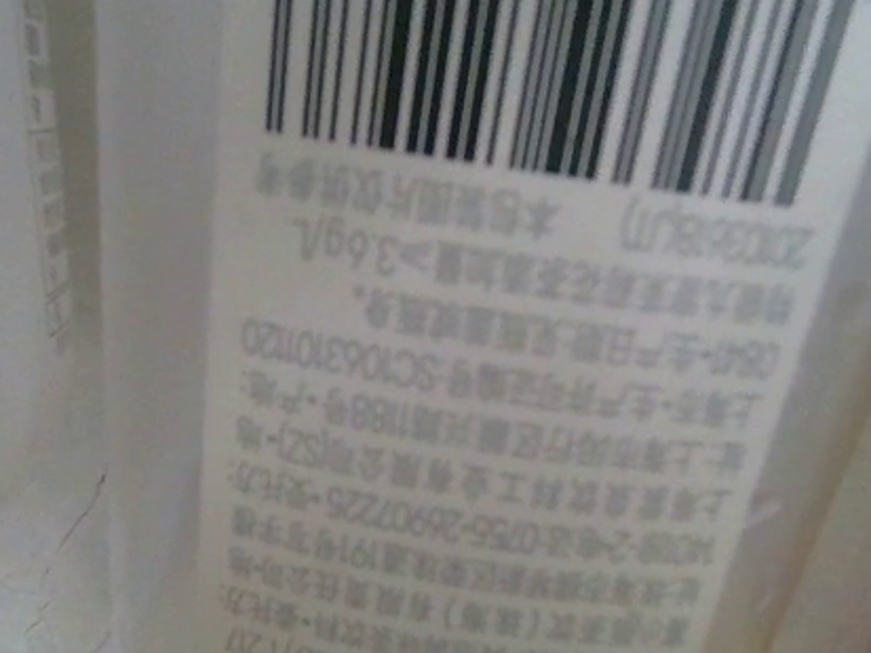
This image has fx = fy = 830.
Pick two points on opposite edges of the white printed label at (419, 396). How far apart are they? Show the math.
Physical size ≈ 3.5 cm
Edges: (210, 387), (779, 414)
Apparent size = sqrt((779 - 210)^2 + (414 - 387)^2) = 570 px
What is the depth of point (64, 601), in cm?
13.1
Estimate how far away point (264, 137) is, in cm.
4.7
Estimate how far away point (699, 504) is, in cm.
5.2
